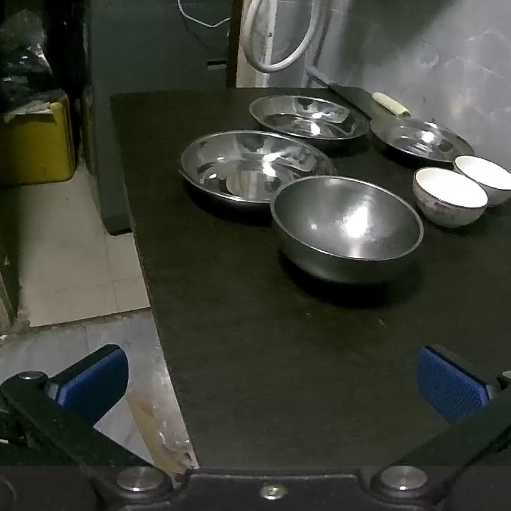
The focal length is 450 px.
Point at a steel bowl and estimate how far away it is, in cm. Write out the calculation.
Position in the image: (342, 229)
Edge pixels: (272, 218), (419, 243)
Size in the image = √((419 - 272)² + (243 - 218)²) = 149 px
Real size ≈ 12.3 cm
Depth = focal length · real size / size in the image = 450 · 12.3 / 149 = 37.1 cm
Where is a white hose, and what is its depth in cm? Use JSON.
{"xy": [289, 61], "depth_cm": 96.2}
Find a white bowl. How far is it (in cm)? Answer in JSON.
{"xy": [449, 199], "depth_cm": 47.5}
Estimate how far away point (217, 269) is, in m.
0.374
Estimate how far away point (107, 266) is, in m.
1.481
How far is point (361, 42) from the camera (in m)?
0.838
